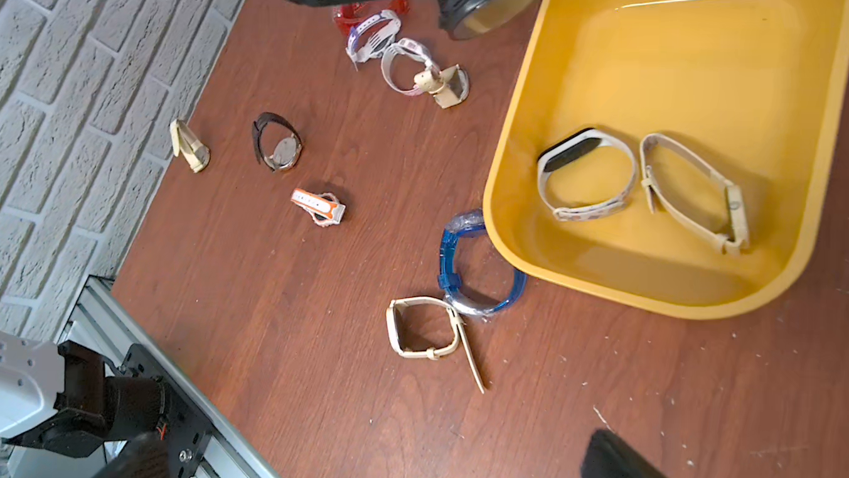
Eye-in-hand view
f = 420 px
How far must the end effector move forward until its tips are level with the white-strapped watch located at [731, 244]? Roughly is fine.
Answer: Around 16 cm
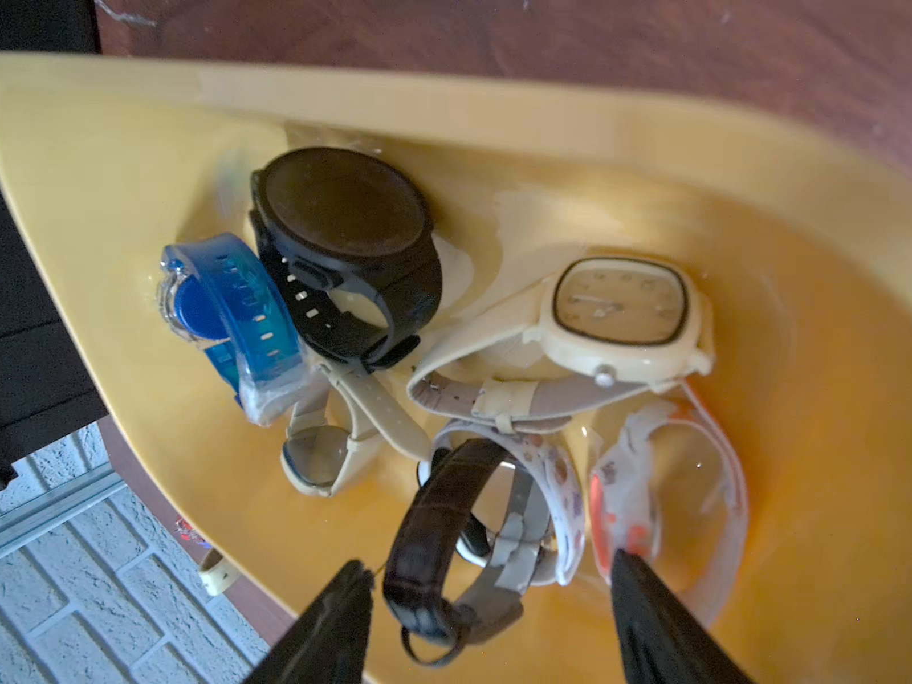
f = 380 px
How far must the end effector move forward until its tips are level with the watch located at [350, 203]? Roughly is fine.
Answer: Around 5 cm
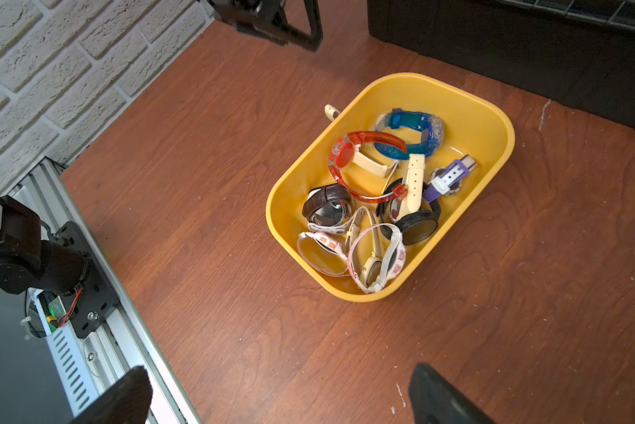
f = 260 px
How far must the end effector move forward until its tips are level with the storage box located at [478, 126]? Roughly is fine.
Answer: Around 24 cm
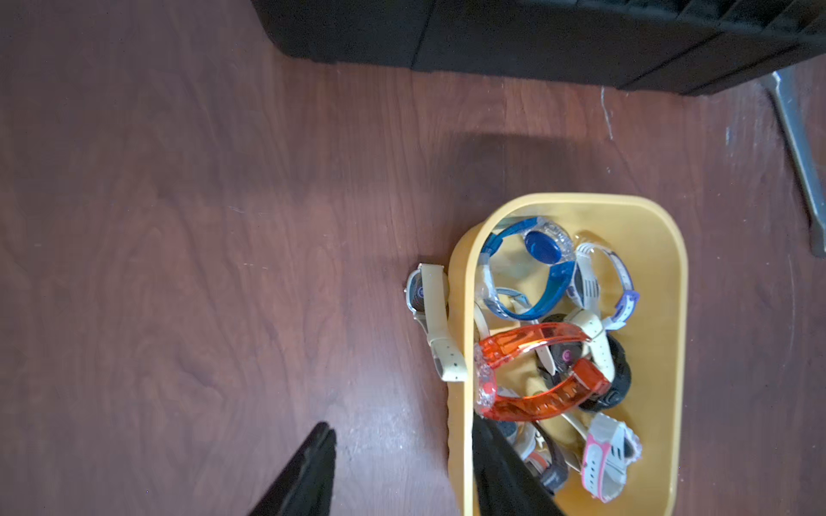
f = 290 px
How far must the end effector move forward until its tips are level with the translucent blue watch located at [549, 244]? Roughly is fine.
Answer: Around 14 cm
